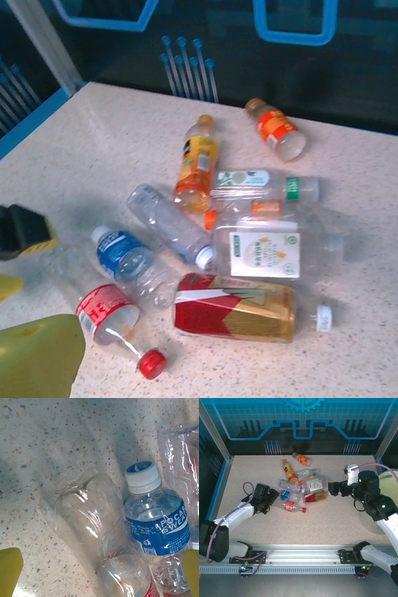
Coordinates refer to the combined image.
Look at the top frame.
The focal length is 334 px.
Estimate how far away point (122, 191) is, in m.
0.60
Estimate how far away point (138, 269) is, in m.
0.43
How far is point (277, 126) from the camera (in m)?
0.56
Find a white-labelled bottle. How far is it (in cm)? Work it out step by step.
Position in the image: (265, 246)
Edges: (213, 234), (342, 247)
Apparent span = sqrt((342 - 213)^2 + (247 - 234)^2) = 130 px
Physical span: about 16.2 cm
Depth = focal length * physical span / apparent span = 334 * 16.2 / 130 = 41.6 cm
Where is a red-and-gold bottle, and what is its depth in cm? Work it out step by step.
Position in the image: (236, 306)
Edges: (174, 302), (332, 317)
Apparent span = sqrt((332 - 174)^2 + (317 - 302)^2) = 159 px
Physical span: about 18.1 cm
Depth = focal length * physical span / apparent span = 334 * 18.1 / 159 = 38.0 cm
